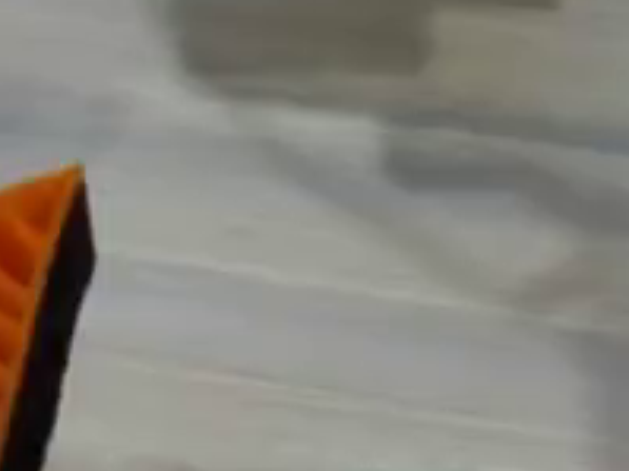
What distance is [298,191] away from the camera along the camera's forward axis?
328 mm

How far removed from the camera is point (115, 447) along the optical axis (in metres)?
0.38

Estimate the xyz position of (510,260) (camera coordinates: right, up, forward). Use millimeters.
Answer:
(56, -7, 332)

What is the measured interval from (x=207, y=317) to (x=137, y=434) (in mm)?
53

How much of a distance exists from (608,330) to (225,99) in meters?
0.13

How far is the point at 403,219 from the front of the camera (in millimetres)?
329

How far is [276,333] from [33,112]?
9.7cm

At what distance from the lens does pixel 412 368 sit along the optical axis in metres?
0.35

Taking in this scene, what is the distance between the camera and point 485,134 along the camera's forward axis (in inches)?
12.33

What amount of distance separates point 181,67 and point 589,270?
12.9cm

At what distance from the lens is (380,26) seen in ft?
0.99

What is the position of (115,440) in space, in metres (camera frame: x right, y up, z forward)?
(-0.064, -0.066, 0.382)

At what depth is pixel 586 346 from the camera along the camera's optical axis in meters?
0.34

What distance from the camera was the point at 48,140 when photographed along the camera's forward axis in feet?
1.08

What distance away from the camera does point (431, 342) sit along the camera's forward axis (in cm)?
34.9

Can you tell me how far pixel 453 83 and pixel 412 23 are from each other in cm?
2.0

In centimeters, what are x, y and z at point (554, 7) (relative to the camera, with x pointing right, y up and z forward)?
(6.2, 5.9, 29.3)

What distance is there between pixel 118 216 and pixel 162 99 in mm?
41
